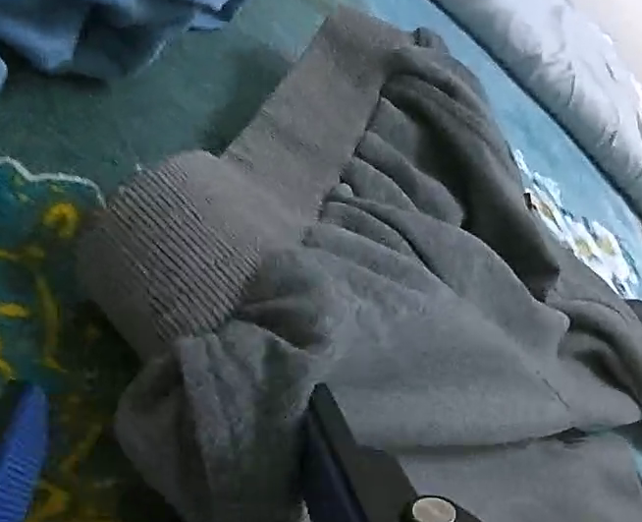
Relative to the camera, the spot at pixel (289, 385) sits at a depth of 12.2 centimetres.
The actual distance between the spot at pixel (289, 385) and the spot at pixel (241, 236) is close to 4.6 centimetres.
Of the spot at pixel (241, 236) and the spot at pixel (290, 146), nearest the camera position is the spot at pixel (241, 236).
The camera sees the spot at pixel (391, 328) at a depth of 17.7 centimetres.
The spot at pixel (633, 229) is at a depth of 69.2 centimetres.
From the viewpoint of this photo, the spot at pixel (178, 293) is 14.0 centimetres away.
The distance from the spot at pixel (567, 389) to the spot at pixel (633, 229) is 49.5 centimetres.
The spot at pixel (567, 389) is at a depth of 29.0 centimetres.
